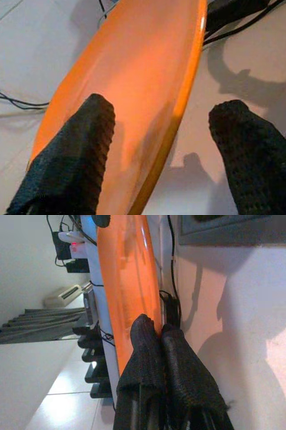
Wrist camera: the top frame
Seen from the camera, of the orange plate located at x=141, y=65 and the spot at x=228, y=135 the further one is the orange plate located at x=141, y=65.
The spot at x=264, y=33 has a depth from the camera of 0.315 m.
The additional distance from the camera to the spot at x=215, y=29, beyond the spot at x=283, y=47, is 0.155 m.
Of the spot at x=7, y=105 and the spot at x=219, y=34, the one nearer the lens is the spot at x=219, y=34.
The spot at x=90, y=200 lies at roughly 0.068 m from the camera.
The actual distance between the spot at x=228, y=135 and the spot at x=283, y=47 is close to 0.230 m.
